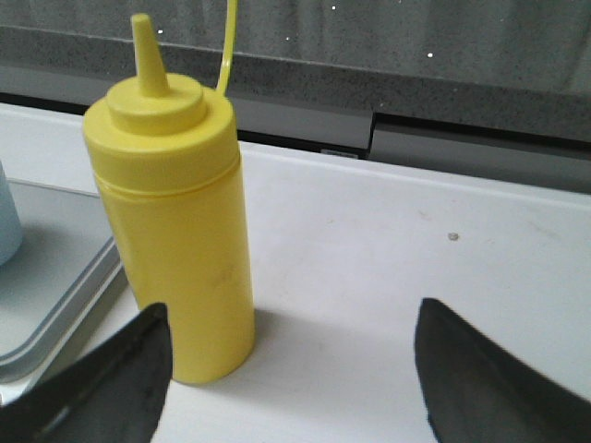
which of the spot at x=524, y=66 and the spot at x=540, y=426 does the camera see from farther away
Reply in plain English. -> The spot at x=524, y=66, by depth.
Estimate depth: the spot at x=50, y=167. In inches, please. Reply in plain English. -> Around 17.3 inches.
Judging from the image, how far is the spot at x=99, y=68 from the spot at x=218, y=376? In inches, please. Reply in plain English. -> Roughly 13.7 inches in a straight line.
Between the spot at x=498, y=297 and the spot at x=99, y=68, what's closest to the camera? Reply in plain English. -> the spot at x=498, y=297
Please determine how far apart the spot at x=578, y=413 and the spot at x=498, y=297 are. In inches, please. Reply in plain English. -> Roughly 11.0 inches in a straight line.
